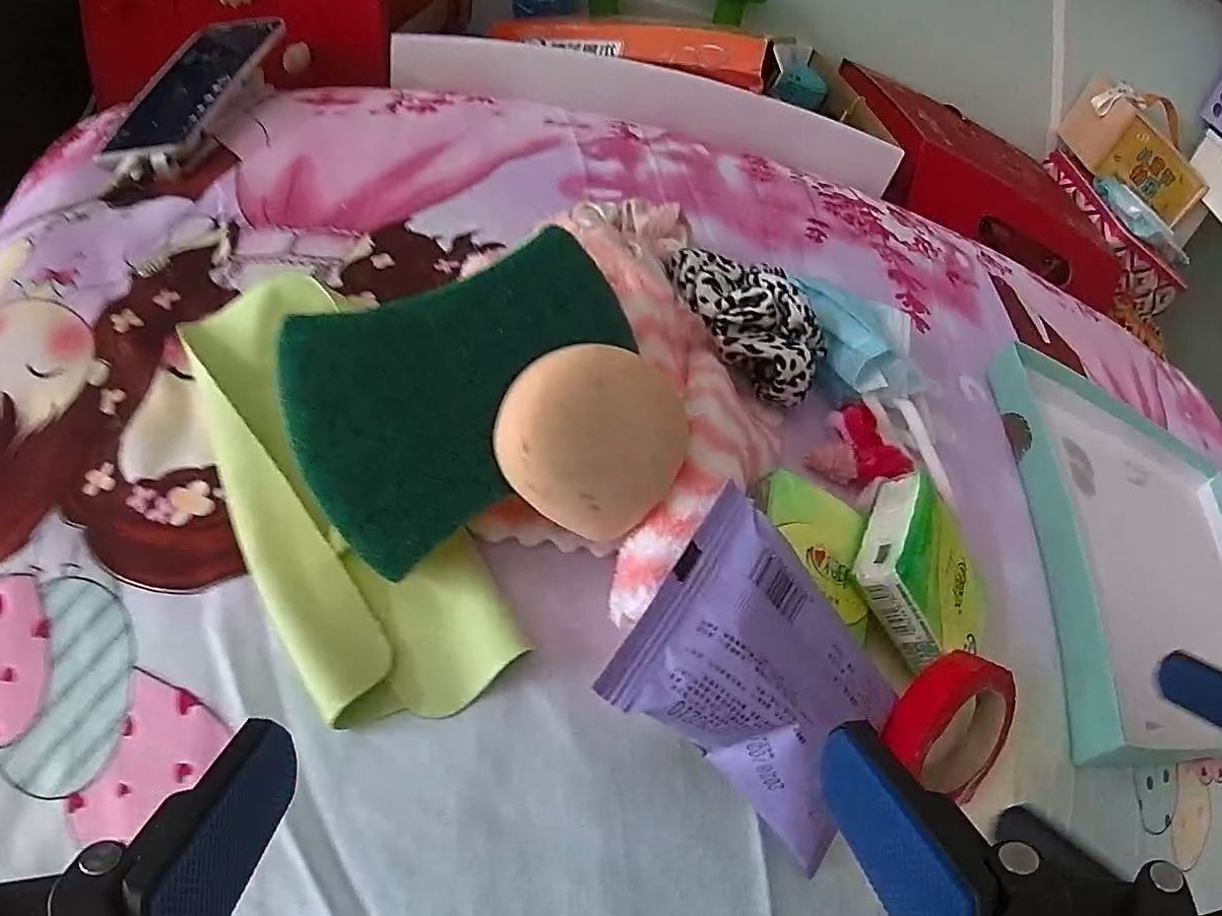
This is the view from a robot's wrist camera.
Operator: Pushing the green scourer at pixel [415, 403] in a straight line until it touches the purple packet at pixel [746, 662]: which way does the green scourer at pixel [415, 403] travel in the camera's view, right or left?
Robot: right
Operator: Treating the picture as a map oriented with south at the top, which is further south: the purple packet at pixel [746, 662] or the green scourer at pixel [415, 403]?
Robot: the green scourer
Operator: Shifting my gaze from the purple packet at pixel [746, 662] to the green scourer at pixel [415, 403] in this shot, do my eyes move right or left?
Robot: left
